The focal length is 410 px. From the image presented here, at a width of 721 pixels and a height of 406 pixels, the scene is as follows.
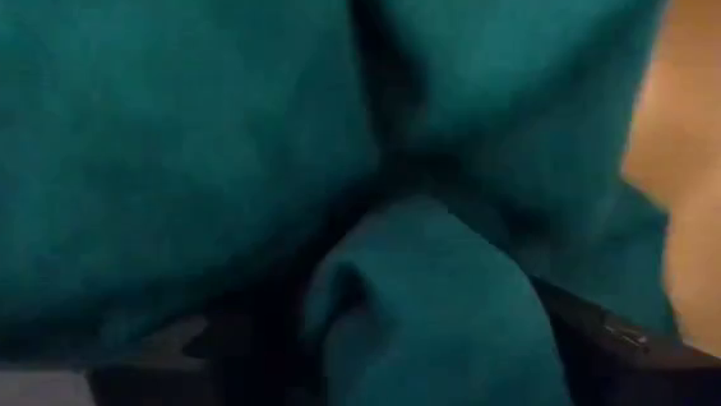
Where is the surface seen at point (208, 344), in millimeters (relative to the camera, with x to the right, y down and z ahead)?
(-23, 22, 63)

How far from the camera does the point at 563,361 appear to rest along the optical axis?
67 millimetres

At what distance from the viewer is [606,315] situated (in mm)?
72

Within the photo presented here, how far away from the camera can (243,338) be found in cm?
6.7

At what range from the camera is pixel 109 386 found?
0.037 m

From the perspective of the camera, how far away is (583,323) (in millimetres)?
68

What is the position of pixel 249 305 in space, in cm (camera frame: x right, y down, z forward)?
(-2.1, 1.9, 7.7)

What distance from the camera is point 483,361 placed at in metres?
0.063

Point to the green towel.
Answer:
[167, 134]

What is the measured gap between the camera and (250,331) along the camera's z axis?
7.0cm

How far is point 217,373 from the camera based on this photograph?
0.058 m

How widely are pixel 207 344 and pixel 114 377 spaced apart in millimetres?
25

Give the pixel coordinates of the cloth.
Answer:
[429, 307]

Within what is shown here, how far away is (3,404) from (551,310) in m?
0.076
